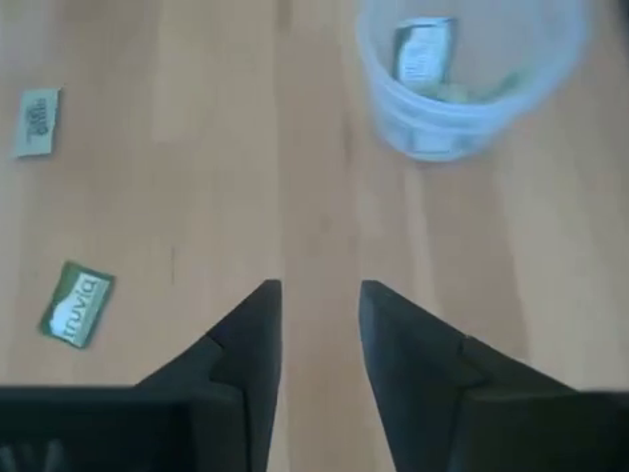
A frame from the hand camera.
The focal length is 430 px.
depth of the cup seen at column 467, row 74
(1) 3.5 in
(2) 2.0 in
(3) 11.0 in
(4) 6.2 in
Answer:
3
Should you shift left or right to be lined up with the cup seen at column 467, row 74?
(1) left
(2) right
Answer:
2
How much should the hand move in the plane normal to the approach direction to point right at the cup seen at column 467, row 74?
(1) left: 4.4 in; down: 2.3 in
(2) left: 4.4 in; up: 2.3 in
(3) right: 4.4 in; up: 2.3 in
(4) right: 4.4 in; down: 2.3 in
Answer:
3
